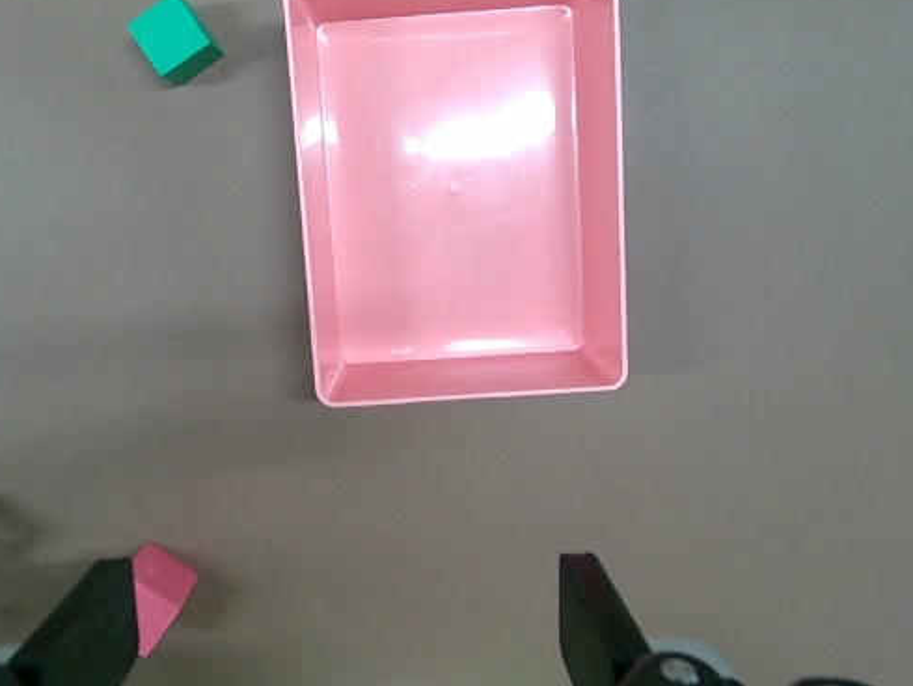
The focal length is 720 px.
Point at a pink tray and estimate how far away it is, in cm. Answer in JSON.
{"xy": [455, 90], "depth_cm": 61.3}
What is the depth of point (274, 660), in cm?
70.3
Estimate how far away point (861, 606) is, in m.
0.677
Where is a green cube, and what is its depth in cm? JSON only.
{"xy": [177, 43], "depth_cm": 56.8}
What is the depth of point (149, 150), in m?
0.627
